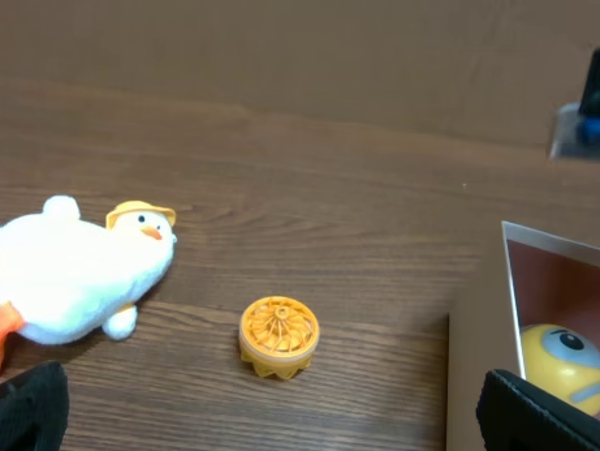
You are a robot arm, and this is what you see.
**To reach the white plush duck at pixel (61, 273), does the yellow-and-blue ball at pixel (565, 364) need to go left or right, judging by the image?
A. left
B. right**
A. left

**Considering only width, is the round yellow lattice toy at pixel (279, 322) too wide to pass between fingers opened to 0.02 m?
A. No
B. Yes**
B. Yes

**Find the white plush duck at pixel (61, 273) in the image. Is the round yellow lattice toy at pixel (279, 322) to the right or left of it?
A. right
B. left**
A. right

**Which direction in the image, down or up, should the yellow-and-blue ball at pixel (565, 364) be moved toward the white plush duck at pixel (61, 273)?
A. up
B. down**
A. up

